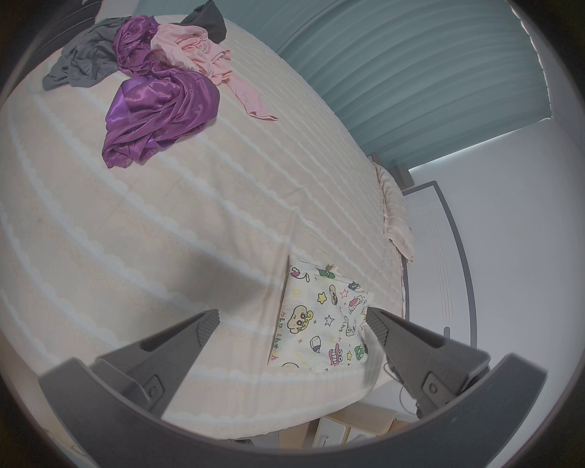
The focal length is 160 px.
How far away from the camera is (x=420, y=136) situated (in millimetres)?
1060

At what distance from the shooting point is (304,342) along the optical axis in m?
0.226

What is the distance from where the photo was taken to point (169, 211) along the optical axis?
17.4 centimetres

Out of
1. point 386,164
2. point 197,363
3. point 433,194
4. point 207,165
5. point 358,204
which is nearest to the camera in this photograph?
point 197,363

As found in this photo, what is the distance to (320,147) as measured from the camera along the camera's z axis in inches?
20.61

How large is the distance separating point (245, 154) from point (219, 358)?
0.344m

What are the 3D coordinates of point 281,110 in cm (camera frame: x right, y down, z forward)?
(-3.0, -39.5, 42.5)

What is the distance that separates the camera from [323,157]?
0.511 m

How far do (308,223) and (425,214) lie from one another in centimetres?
123.2

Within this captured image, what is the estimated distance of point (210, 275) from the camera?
0.192 meters

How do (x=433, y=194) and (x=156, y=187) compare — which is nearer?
(x=156, y=187)

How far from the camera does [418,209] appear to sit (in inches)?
42.70

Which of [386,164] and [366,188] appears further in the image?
[386,164]

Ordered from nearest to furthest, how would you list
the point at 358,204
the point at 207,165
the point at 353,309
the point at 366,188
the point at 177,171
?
the point at 177,171, the point at 207,165, the point at 353,309, the point at 358,204, the point at 366,188

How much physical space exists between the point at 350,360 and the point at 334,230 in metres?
0.328

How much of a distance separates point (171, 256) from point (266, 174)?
22.9 centimetres

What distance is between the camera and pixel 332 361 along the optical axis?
0.805ft

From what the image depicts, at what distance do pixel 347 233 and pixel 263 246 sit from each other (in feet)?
1.033

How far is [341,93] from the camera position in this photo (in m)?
0.960

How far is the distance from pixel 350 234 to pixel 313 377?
0.405 metres

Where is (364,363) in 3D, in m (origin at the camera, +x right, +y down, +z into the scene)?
(0.233, 0.411, 0.387)

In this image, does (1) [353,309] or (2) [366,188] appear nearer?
(1) [353,309]

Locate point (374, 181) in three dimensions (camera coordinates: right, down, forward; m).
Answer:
(0.565, -0.359, 0.975)
